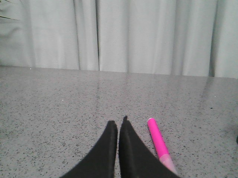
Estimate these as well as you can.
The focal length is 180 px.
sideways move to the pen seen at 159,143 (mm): 59 to the right
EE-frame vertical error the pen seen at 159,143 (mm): 103 down
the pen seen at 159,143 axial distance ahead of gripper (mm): 118
